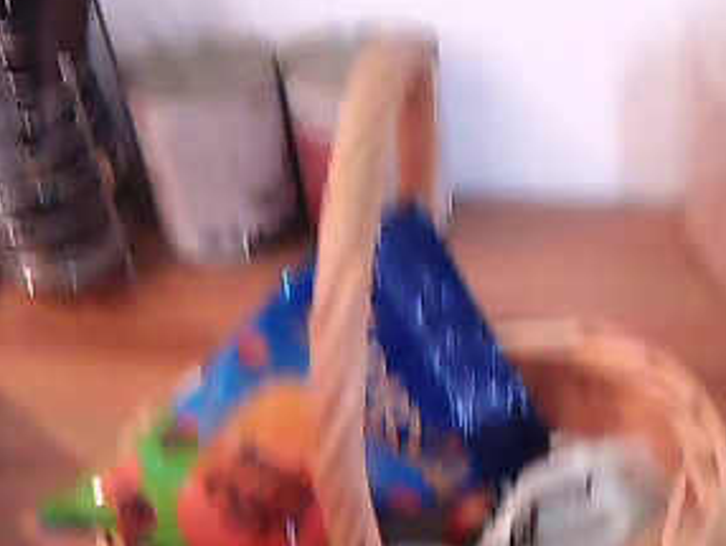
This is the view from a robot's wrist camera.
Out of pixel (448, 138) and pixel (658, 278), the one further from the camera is pixel (448, 138).
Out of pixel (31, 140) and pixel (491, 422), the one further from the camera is pixel (31, 140).
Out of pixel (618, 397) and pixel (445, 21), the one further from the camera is pixel (445, 21).
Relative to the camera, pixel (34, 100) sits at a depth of 723 millimeters.
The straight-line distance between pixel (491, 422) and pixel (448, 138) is 416 millimeters.
